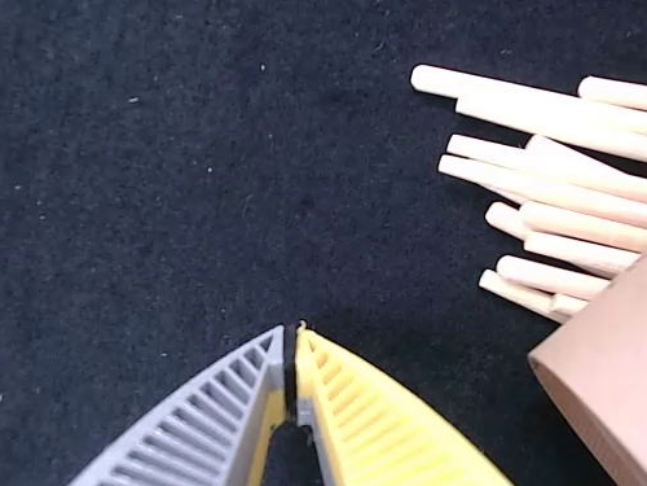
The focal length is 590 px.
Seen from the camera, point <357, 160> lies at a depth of 0.14 metres.
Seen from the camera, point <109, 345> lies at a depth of 0.13 metres.
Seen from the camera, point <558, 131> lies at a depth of 0.13 metres.
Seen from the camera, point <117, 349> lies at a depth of 0.13 metres.
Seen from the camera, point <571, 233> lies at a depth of 0.13 metres.
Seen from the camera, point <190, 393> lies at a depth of 0.10 metres.
